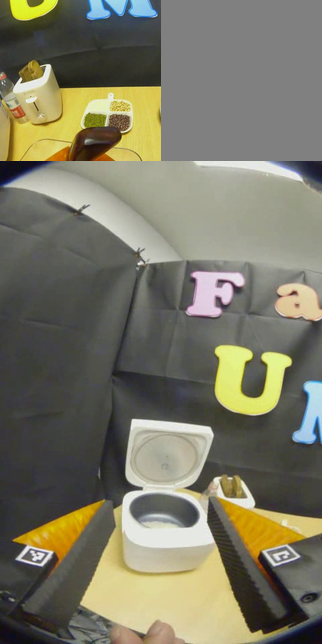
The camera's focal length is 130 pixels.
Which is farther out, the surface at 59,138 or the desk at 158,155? The surface at 59,138.
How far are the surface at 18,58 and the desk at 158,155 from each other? 77.9 centimeters.
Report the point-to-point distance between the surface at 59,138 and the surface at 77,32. 50.5 centimeters.
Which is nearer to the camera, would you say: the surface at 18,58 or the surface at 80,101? The surface at 80,101.
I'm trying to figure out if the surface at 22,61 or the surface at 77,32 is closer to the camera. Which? The surface at 77,32.
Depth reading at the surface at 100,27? 52.3 centimeters.
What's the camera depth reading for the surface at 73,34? 55.3 centimeters.
